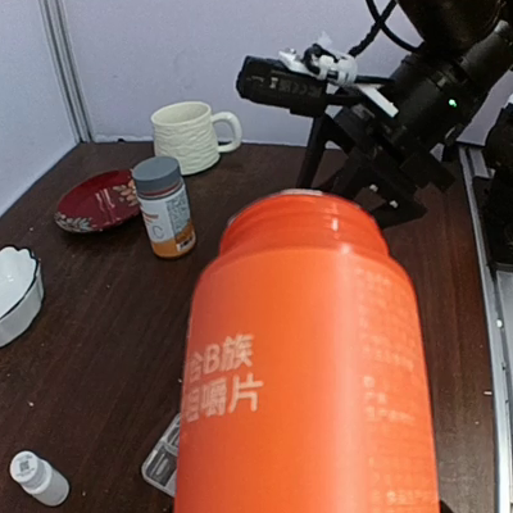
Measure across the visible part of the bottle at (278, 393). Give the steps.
Actual size ≈ 4.5 cm
Endpoints: (182, 393), (428, 393)
Size in pixels = 428 − 182 = 246 px
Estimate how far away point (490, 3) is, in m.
0.185
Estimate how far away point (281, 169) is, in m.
0.614
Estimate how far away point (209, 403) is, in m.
0.069
